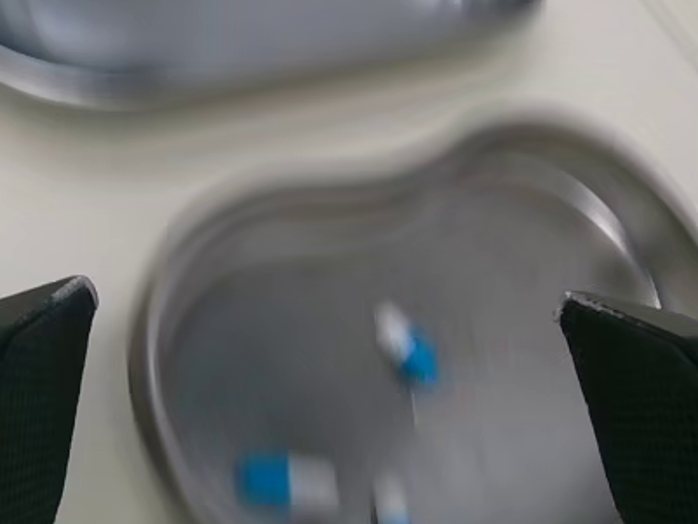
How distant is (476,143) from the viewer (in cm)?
20.9

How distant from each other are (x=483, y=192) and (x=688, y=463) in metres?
0.150

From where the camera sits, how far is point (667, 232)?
219 mm

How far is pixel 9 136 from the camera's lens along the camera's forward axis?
0.548 feet

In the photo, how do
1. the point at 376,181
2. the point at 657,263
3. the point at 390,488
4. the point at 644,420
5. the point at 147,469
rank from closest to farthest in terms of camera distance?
the point at 644,420 < the point at 147,469 < the point at 390,488 < the point at 376,181 < the point at 657,263

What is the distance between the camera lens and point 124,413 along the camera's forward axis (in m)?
0.147

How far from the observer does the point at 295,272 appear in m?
0.184

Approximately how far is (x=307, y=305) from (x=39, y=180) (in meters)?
0.076

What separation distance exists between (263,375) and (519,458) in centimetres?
7.3

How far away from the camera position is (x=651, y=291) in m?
0.222

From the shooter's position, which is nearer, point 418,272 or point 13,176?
point 13,176

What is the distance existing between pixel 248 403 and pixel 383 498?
0.131 ft

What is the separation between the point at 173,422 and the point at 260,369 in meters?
0.026

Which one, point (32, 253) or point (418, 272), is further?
point (418, 272)

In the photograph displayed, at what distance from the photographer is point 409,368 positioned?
18.6 centimetres

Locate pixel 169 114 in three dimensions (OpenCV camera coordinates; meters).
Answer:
(-0.051, -0.042, 0.188)

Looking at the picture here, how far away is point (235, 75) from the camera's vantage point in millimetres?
187

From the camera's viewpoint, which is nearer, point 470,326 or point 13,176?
point 13,176

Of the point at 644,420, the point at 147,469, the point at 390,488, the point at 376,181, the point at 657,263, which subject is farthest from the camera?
the point at 657,263

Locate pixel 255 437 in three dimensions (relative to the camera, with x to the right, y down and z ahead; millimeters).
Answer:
(-23, 42, 161)

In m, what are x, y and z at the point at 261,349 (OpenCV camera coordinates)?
(-0.022, 0.022, 0.171)

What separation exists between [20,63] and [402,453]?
5.24 inches

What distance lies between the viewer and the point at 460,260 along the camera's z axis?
0.208 meters
